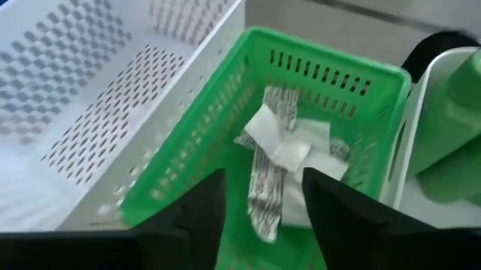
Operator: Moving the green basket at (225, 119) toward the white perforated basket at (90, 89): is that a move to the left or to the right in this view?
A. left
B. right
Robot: A
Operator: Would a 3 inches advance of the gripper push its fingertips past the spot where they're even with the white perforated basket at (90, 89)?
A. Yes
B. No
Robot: B
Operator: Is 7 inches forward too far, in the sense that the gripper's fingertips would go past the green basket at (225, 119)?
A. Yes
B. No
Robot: A
